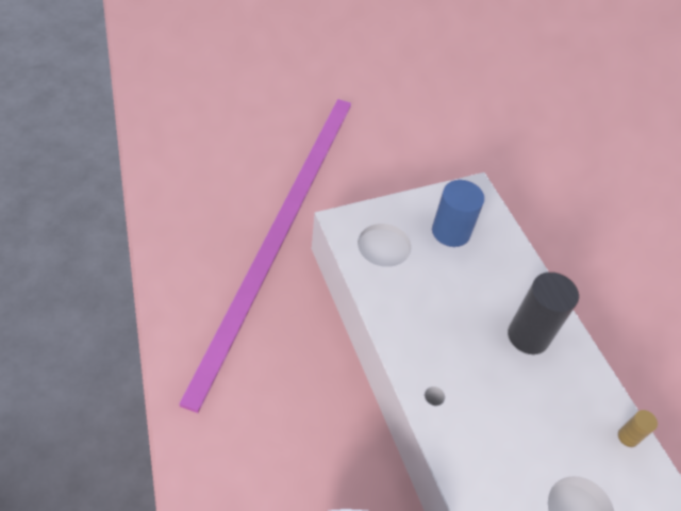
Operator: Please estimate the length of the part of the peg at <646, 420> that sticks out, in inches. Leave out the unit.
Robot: 0.7
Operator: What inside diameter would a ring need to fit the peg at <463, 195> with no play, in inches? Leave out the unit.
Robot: 0.8
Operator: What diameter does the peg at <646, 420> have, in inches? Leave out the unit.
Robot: 0.4
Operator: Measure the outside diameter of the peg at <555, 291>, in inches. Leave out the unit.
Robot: 0.8
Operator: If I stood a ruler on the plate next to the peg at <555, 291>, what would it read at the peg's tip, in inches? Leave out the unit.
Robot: 1.5
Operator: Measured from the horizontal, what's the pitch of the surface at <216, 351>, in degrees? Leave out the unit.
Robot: 0
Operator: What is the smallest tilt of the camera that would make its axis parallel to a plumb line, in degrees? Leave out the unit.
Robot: 36
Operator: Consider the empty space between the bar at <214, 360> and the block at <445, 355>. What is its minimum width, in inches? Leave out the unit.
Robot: 0.6
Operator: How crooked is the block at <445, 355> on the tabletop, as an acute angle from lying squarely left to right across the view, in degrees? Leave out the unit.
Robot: 69
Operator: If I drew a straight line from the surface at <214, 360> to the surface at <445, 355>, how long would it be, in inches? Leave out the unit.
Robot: 4.3
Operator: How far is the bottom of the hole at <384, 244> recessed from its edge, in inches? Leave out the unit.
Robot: 0.2
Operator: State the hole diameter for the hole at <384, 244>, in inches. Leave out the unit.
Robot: 1.1
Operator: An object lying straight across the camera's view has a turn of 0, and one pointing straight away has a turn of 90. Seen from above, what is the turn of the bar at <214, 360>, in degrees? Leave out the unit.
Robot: 71
